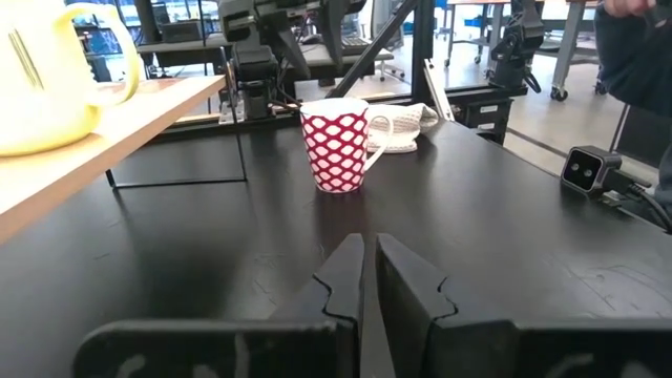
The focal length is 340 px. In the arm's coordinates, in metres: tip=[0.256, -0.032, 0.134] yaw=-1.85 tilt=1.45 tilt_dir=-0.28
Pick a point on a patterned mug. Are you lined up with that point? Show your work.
Patterned mug: at (337, 119)
Spot straight below the gripper: below the picture
Gap right in the picture ≈ -0.014 m
Gap up in the picture ≈ 0.298 m
Picture right, in the arm's axes = (cos(yaw), sin(yaw)) = (cos(-1.85), sin(-1.85)) = (-0.276, -0.961)
Picture up, in the arm's axes = (-sin(yaw), cos(yaw)) = (0.961, -0.276)
Move = gap right * picture right + gap up * picture up = -0.014 * (-0.276, -0.961) + 0.298 * (0.961, -0.276) = (0.290, -0.069) m
New position = tip + move = (0.256, -0.032) + (0.290, -0.069) = (0.546, -0.101) m
Length of the move = sqrt(0.290^2 + (-0.069)^2) = 0.298 m
Lined up (within 0.02 m)? 0.298 >= 0.02, so no
